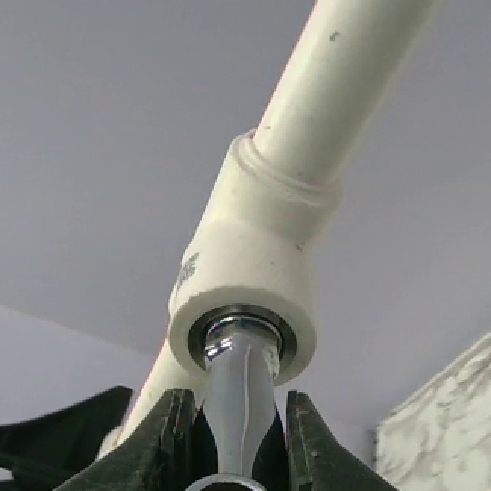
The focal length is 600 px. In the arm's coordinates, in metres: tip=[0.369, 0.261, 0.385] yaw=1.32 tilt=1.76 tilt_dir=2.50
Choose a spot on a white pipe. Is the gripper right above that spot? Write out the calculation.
White pipe: pixel (372, 9)
Where the gripper would land: right of the picture
Offset right in the picture ≈ 0.092 m, after correcting for the viewing angle (in raw pixels, the point is left of the landing spot)
Offset up in the picture ≈ 0.010 m
Picture right, in the arm's axes = (cos(yaw), sin(yaw)) = (cos(1.32), sin(1.32)) = (0.248, 0.969)
Picture up, in the arm's axes = (-sin(yaw), cos(yaw)) = (-0.969, 0.248)
Move = offset right * picture right + offset up * picture up = 0.092 * (0.248, 0.969) + 0.010 * (-0.969, 0.248) = (0.013, 0.092) m
Goal = tip + move = (0.369, 0.261) + (0.013, 0.092) = (0.382, 0.353) m
Length of the move = sqrt(0.013^2 + 0.092^2) = 0.093 m
Lined up (within 0.02 m)? 0.093 >= 0.02, so no
